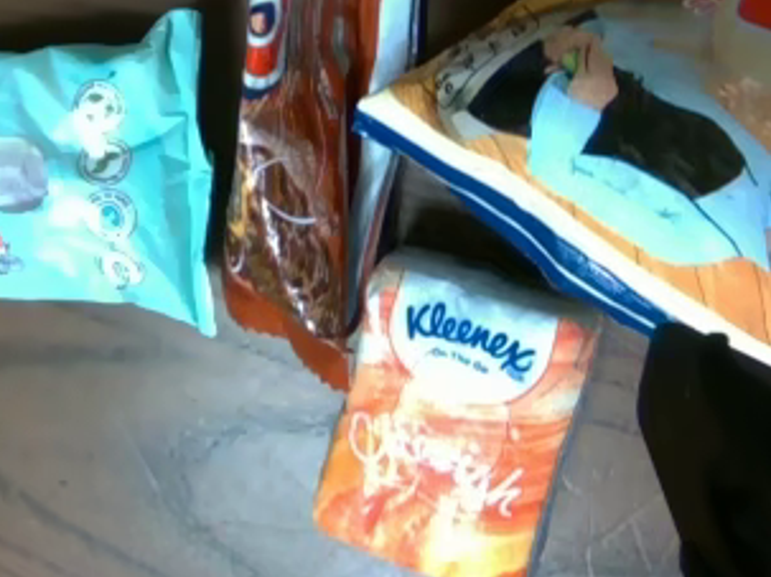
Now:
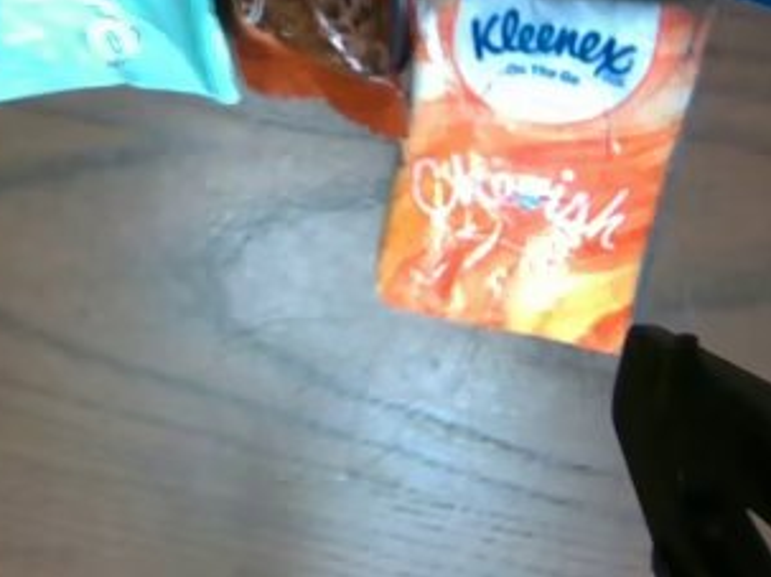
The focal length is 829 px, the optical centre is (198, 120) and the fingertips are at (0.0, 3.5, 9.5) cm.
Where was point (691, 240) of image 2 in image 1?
[592, 512]
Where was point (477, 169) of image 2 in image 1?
[401, 428]
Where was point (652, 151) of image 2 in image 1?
[545, 439]
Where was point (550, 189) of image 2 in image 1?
[460, 457]
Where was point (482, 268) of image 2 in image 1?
[401, 513]
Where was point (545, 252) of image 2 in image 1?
[452, 511]
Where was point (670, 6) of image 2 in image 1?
[566, 321]
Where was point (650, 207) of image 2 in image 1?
[543, 485]
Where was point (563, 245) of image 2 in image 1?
[468, 507]
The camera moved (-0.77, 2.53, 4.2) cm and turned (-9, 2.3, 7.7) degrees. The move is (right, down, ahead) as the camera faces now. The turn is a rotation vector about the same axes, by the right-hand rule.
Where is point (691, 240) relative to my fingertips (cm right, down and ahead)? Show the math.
Match in image 1: (592, 512)
Lens distortion: small
Corrected for the turn = (592, 512) rotated by (9, -2.3, -7.7) degrees = (569, 309)
Shift in x = 569 − 691 = -122 px
Pixels from centre = 569 − 198 = 371 px
Depth = (focal length × move right − pixels from centre × move ahead) / shift = (829 × (-0.77) − 371 × 4.2) / (-122) = (-638.33 − 1558.2) / (-122) = -2196.53 / (-122) = 18.0 cm
Right of the camera = (x − centre x) × depth / focal length = (691 − 198) × 18.0 / 829 = 10.7 cm
Down from the camera = (y − centre y) × depth / focal length = (240 − 120) × 18.0 / 829 = 2.6 cm
Offset = (right, down, depth) − fingertips = (10.7, 2.6, 18.0) − (0.0, 3.5, 9.5) = (10.7, -0.9, 8.5) cm
Would the fingertips close on that exact spot? no
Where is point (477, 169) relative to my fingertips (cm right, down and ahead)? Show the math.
Match in image 1: (401, 428)
Lens distortion: small
Corrected for the turn = (401, 428) rotated by (9, -2.3, -7.7) degrees = (387, 259)
Shift in x = 387 − 477 = -90 px
Pixels from centre = 387 − 198 = 189 px
Depth = (focal length × move right − pixels from centre × move ahead) / shift = (829 × (-0.77) − 189 × 4.2) / (-90) = (-638.33 − 793.8) / (-90) = -1432.13 / (-90) = 15.9 cm
Right of the camera = (x − centre x) × depth / focal length = (477 − 198) × 15.9 / 829 = 5.4 cm
Down from the camera = (y − centre y) × depth / focal length = (169 − 120) × 15.9 / 829 = 0.9 cm
Offset = (right, down, depth) − fingertips = (5.4, 0.9, 15.9) − (0.0, 3.5, 9.5) = (5.4, -2.6, 6.4) cm
Would the fingertips close on that exact spot? no
